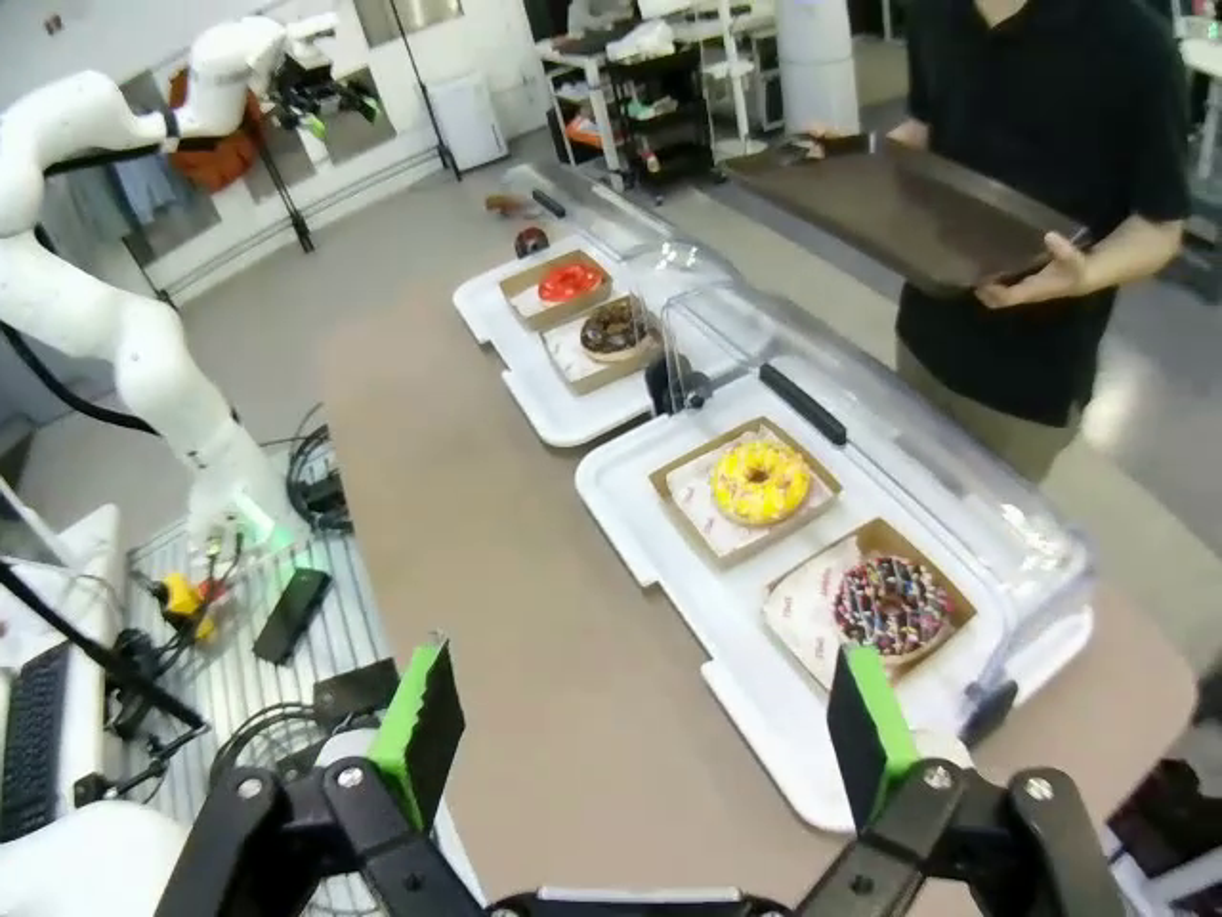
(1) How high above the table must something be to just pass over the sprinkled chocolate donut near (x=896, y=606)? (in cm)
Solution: 4.3 cm
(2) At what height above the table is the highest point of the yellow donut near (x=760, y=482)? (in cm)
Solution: 4.2 cm
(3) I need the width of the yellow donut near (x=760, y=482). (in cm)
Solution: 9.5 cm
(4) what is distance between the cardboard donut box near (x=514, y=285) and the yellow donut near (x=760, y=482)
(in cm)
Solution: 54.9 cm
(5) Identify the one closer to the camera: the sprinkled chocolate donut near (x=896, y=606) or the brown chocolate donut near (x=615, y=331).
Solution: the sprinkled chocolate donut
